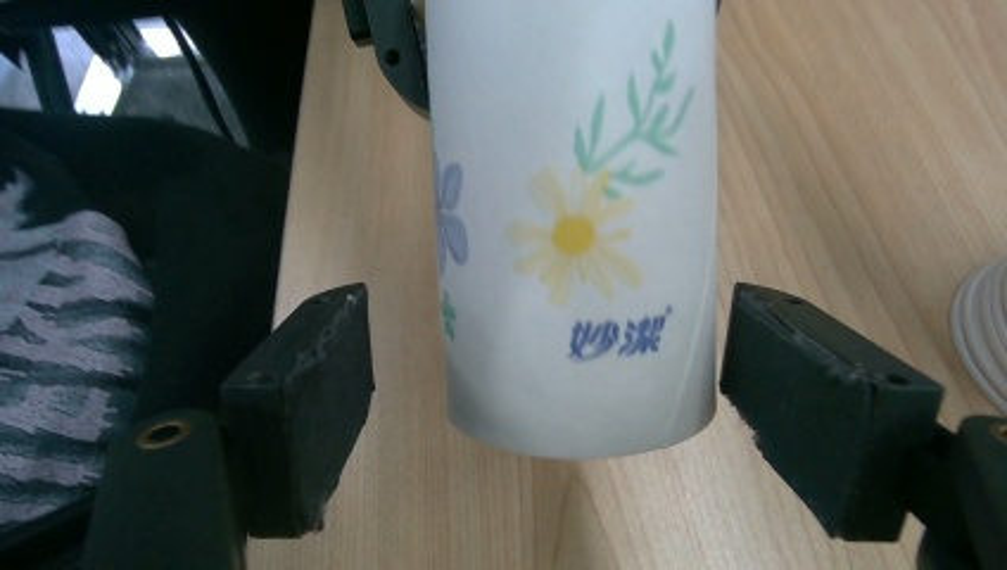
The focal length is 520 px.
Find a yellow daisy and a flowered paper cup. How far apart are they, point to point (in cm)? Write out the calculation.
Yellow daisy: at (575, 255), depth ≈ 7.8 cm
Flowered paper cup: at (575, 103), depth ≈ 8.4 cm
Gap across the image ≈ 2.5 cm
Depth gap = 8.4 − 7.8 = 0.6 cm
Total distance = √(gap across the image² + depth gap²) = √(2.5² + 0.6²) = 2.6 cm
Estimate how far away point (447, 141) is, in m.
0.089
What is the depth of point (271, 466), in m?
0.067
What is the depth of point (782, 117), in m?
0.228
